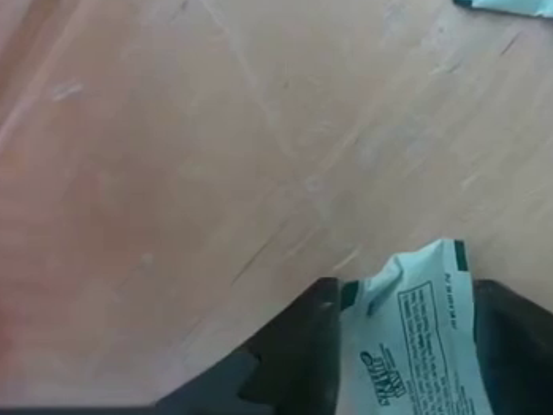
### Along the viewing direction, how far away is point (350, 51)? I need it in m. Just the number.
0.097

### Depth reading at point (76, 347)? I need it in m. Just the number.
0.120

### what is distance between point (376, 171) and point (76, 347)
I need it in m. Just the number.
0.075

### Where along the depth axis is point (102, 184), counting from the camera? I need it in m. Just the number.
0.110

